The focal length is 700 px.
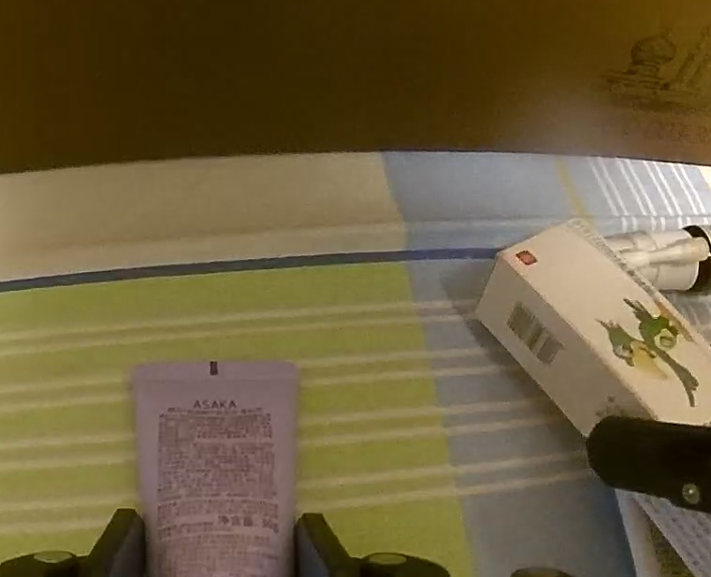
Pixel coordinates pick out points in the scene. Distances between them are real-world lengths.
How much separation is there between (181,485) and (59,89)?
0.402 feet

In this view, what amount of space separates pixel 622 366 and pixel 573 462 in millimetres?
35

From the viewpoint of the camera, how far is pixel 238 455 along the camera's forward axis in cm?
15.3

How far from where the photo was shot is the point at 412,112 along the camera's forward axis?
227mm

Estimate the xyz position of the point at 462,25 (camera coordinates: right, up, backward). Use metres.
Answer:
(0.034, 0.078, -0.197)

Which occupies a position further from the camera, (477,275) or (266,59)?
(477,275)

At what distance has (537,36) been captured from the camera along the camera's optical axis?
0.205m

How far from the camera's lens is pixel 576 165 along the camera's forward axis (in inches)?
10.17

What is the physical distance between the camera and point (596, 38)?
209mm

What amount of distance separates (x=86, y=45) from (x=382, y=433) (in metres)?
0.135

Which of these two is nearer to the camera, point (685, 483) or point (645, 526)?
point (685, 483)

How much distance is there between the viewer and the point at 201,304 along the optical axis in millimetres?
197

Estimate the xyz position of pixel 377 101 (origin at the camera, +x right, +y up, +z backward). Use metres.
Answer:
(0.008, 0.060, -0.221)

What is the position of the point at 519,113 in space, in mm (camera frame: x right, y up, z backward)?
(59, 61, -236)

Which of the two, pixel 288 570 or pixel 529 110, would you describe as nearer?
pixel 288 570

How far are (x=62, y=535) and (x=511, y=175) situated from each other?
19.0 centimetres

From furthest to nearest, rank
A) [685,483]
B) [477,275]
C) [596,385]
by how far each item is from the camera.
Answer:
[477,275] → [596,385] → [685,483]

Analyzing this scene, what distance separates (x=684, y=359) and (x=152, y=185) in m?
0.170

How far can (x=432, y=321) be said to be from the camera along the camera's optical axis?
0.208 meters

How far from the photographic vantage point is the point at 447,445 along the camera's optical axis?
0.187 metres

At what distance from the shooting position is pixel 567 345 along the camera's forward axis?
0.182 meters

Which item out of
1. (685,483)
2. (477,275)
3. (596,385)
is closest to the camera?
(685,483)

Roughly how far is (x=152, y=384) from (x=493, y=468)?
3.70 inches
